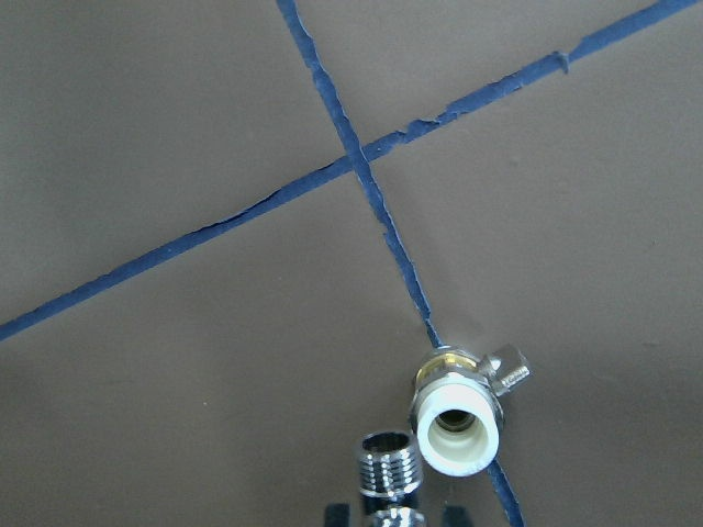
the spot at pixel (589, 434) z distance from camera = 289 millimeters
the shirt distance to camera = No shirt in this image
